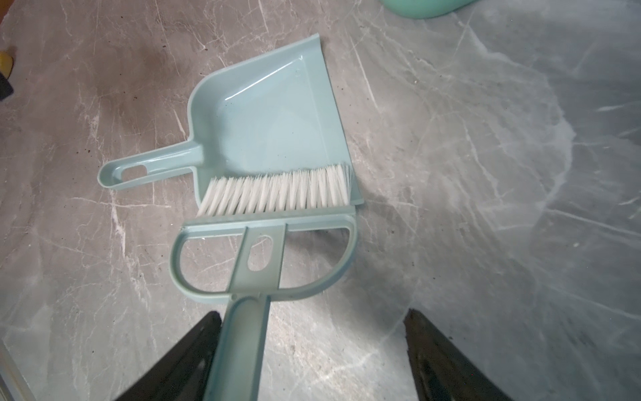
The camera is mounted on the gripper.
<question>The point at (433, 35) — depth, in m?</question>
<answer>~0.164 m</answer>
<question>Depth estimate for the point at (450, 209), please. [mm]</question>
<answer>~141 mm</answer>
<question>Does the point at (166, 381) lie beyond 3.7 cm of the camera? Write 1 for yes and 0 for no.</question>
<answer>1</answer>
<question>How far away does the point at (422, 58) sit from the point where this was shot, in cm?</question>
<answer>~16.3 cm</answer>
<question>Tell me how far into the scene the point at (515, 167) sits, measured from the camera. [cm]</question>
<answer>~13.5 cm</answer>
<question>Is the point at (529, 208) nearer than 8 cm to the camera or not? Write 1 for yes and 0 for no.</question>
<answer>0</answer>
